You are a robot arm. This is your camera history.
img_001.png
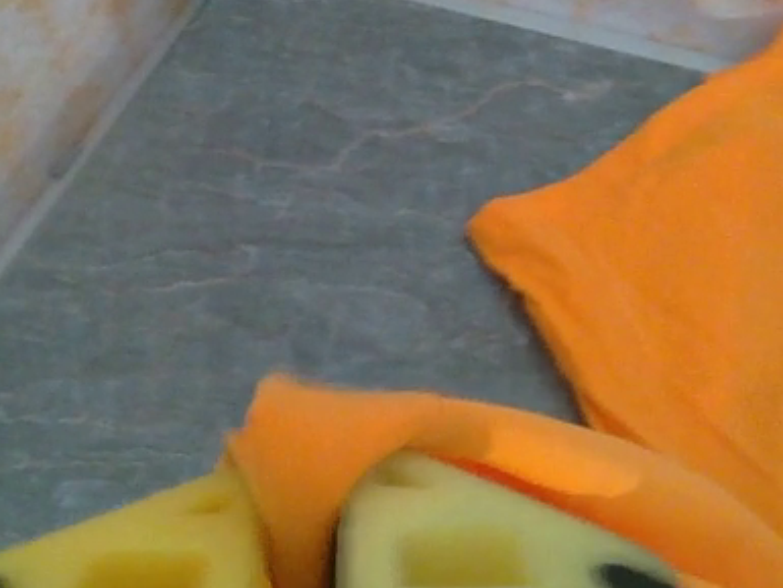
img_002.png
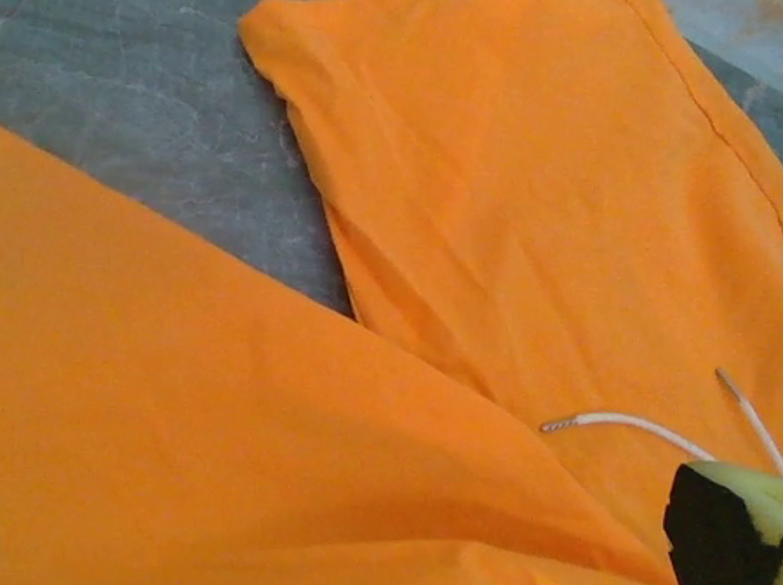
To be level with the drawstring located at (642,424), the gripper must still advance 20 centimeters.
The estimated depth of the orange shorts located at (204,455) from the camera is 27 centimeters.
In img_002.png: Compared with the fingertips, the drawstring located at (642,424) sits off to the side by 16 centimeters right.
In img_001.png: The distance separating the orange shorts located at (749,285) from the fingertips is 40 centimeters.
